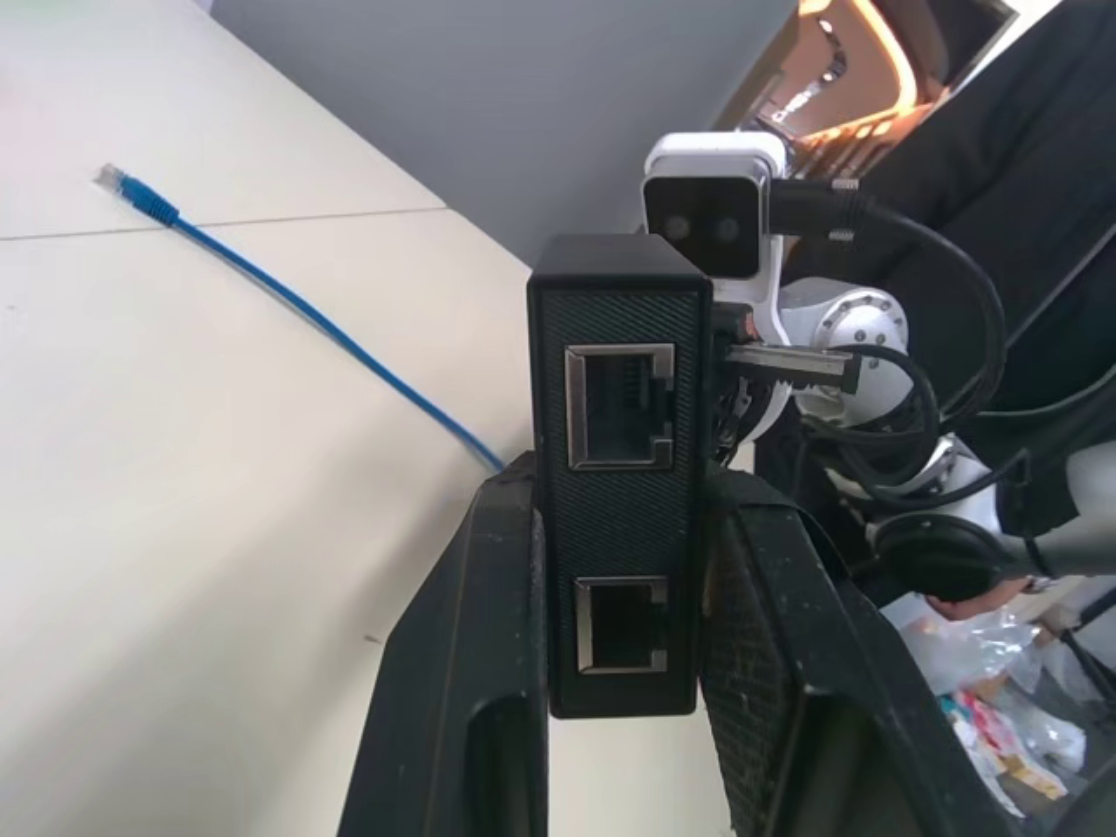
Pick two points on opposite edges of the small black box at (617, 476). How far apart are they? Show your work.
Real size ≈ 1.9 cm
Endpoints: (537, 476), (701, 476)
Apparent size = 701 − 537 = 164 px
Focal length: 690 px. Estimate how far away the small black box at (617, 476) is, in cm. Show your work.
Depth = focal length × real size / apparent size = 690 × 1.9 / 164 = 8.0 cm
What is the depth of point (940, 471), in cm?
37.7
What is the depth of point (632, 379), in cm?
7.9
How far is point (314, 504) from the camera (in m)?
0.298
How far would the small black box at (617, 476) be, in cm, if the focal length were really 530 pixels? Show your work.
Depth = focal length × real size / apparent size = 530 × 1.9 / 164 = 6.1 cm
